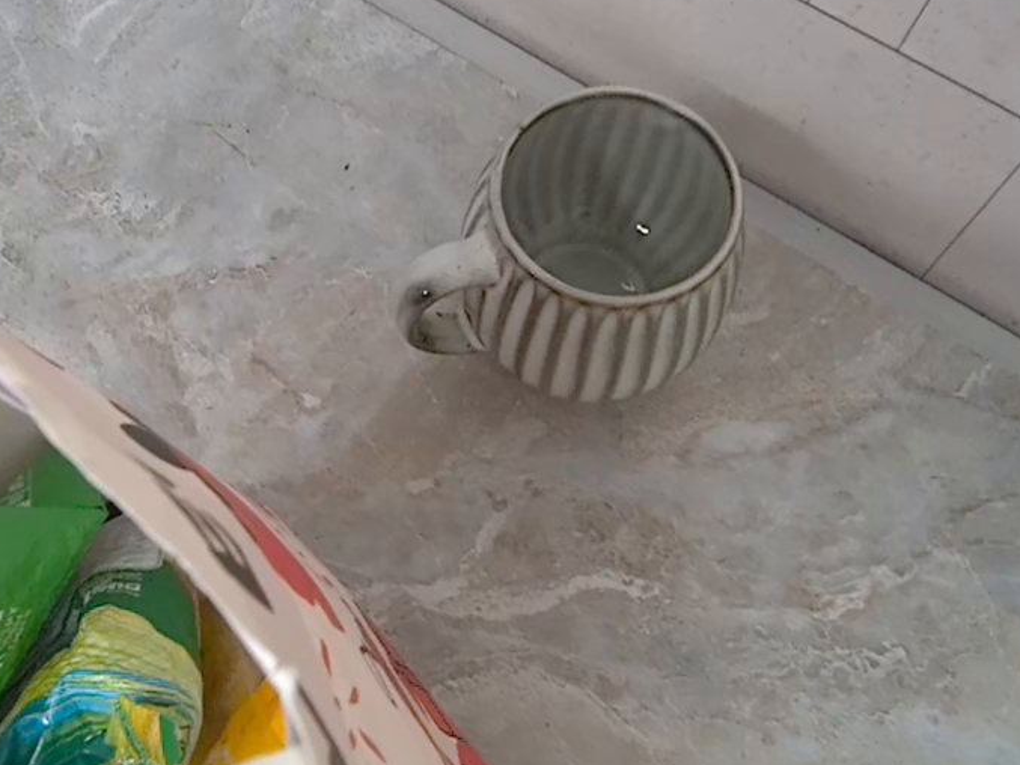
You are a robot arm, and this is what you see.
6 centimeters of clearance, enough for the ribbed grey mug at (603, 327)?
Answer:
nope
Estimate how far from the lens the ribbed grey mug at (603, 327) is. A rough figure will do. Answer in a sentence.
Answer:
The camera is 34 centimeters from the ribbed grey mug at (603, 327).
